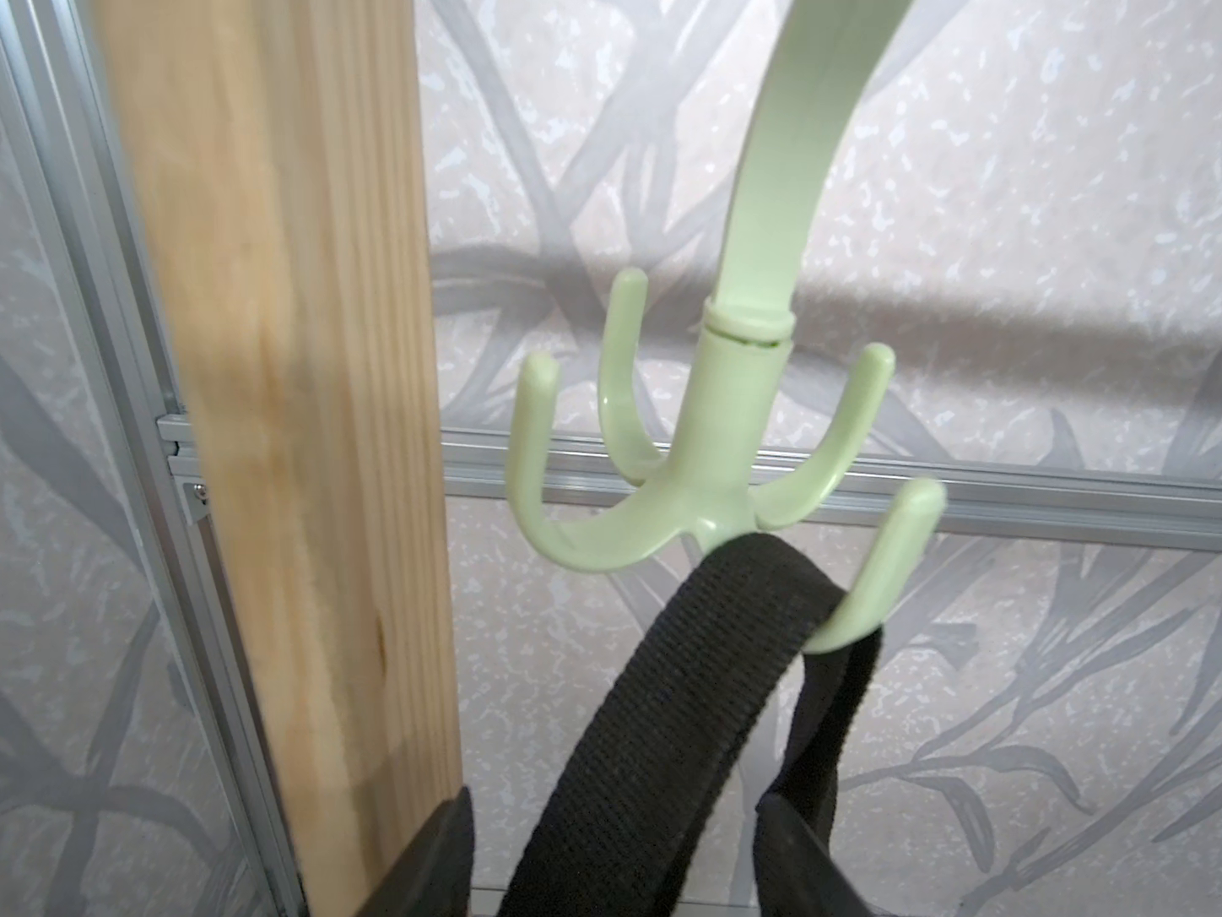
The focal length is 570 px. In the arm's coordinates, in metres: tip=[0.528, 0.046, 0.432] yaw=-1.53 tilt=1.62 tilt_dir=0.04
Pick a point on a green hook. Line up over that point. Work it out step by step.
Green hook: pixel (727, 420)
Where the gripper would land: (614, 825)
Offset right in the image ≈ 0.016 m
Offset up in the image ≈ 0.025 m
Image right, in the arm's axes = (cos(yaw), sin(yaw)) = (cos(-1.53), sin(-1.53)) = (0.041, -0.999)
Image up, in the arm's axes = (-sin(yaw), cos(yaw)) = (0.999, 0.041)
Move = offset right * image right + offset up * image up = 0.016 * (0.041, -0.999) + 0.025 * (0.999, 0.041) = (0.026, -0.015) m
Target = tip + move = (0.528, 0.046) + (0.026, -0.015) = (0.554, 0.031) m
Distance to move = sqrt(0.026^2 + (-0.015)^2) = 0.030 m
Lined up already (within 0.02 m)? 0.030 >= 0.02, so no
